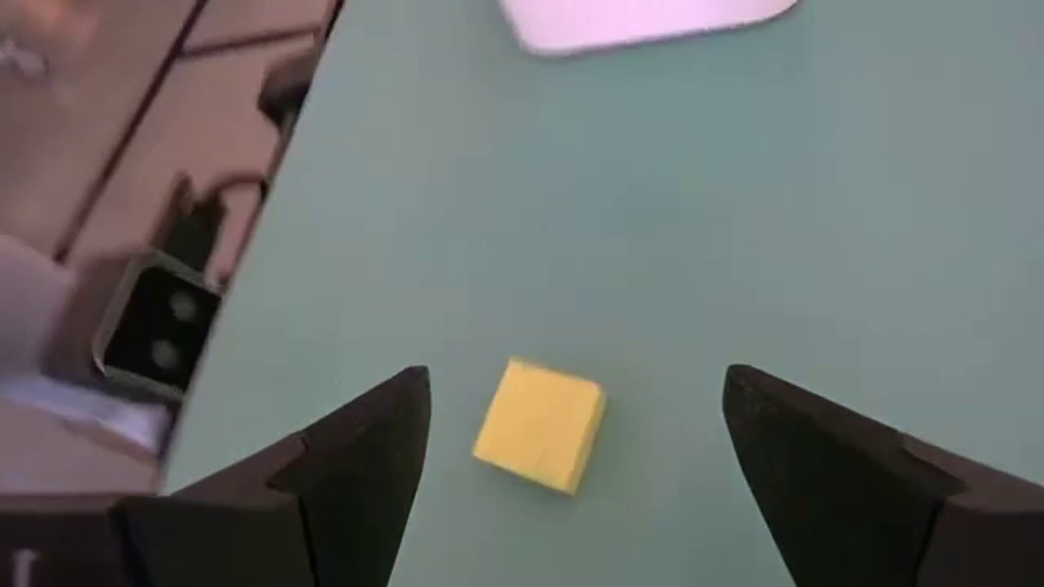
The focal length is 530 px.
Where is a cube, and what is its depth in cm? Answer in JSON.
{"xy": [534, 441], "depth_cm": 15.1}
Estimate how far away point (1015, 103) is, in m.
0.172
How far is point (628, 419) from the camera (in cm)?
16.2
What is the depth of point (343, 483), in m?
0.067
